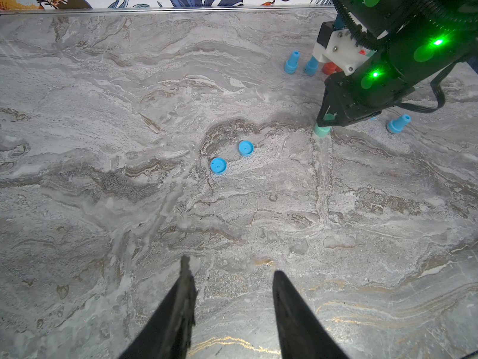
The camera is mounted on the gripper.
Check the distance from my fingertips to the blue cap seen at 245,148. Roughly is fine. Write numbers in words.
Twenty-seven centimetres.
